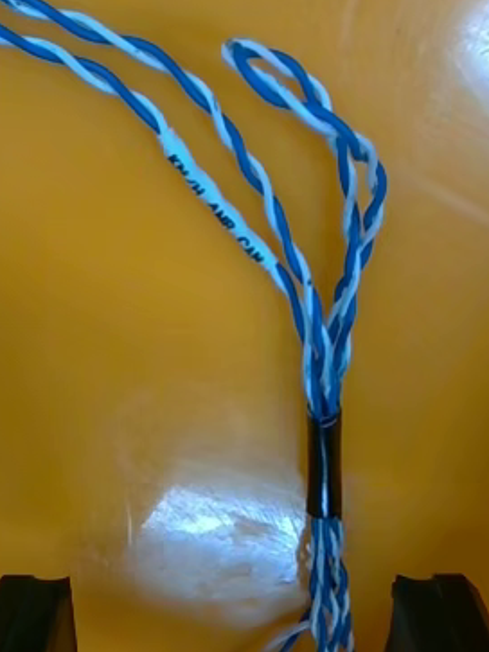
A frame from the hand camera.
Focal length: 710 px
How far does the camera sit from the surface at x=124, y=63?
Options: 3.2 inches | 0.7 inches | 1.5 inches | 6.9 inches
3.2 inches
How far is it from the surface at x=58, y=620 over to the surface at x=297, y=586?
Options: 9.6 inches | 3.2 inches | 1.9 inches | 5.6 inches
1.9 inches
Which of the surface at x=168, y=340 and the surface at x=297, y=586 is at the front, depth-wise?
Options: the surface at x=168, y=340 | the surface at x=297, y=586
the surface at x=168, y=340
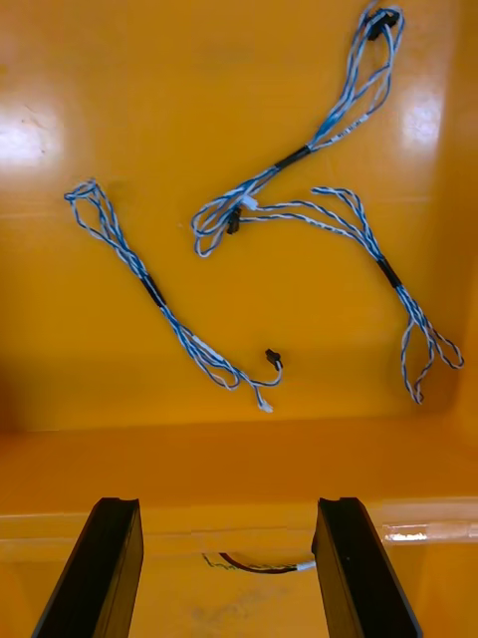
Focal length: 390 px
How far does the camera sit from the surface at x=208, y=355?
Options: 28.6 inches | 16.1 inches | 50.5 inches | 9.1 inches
9.1 inches
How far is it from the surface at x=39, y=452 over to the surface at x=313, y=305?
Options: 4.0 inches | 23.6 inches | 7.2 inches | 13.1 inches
7.2 inches
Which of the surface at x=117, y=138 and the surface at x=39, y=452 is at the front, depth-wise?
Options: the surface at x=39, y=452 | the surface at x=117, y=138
the surface at x=117, y=138
